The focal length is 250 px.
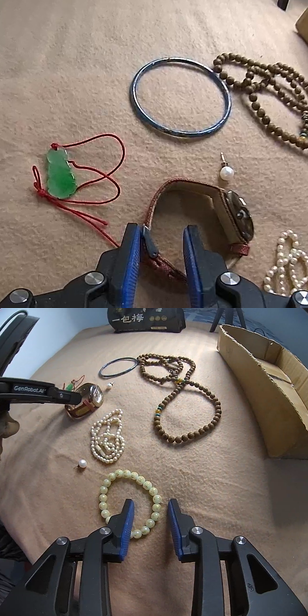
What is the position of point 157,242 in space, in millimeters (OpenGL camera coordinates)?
(2, -47, -126)

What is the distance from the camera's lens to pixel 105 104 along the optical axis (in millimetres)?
154

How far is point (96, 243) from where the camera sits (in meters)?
0.121

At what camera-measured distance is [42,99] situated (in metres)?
0.150

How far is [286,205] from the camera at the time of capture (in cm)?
14.5

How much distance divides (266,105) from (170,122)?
8.1 centimetres

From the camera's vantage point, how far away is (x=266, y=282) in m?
0.122

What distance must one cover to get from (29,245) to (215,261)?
0.097 meters

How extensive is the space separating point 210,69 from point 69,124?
0.365 ft

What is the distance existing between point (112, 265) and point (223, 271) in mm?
41

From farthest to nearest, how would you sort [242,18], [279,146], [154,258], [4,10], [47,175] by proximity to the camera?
[242,18]
[4,10]
[279,146]
[47,175]
[154,258]

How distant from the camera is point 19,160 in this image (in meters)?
0.132

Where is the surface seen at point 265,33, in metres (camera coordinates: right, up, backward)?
(0.116, 0.129, -0.220)

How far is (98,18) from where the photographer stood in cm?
19.0

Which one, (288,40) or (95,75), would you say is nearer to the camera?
(95,75)

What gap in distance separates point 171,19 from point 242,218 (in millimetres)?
179

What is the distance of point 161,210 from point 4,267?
9.6cm

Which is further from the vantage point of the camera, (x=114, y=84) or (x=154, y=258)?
(x=114, y=84)

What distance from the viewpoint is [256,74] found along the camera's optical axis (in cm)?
18.5

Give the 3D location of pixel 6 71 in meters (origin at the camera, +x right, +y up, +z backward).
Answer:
(-0.112, 0.064, -0.156)

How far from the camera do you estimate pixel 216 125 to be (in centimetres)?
15.7

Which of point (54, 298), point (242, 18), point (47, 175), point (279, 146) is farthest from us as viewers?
point (242, 18)

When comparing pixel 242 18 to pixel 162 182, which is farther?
pixel 242 18
